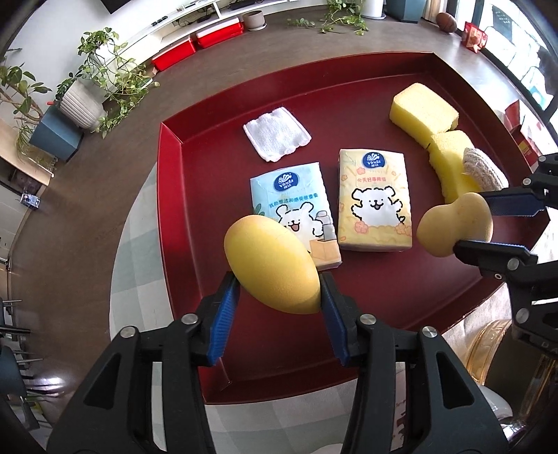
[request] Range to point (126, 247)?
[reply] About 19.5 cm.
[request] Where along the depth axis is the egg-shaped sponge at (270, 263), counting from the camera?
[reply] About 9.6 cm.
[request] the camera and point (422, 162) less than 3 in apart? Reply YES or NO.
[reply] NO.
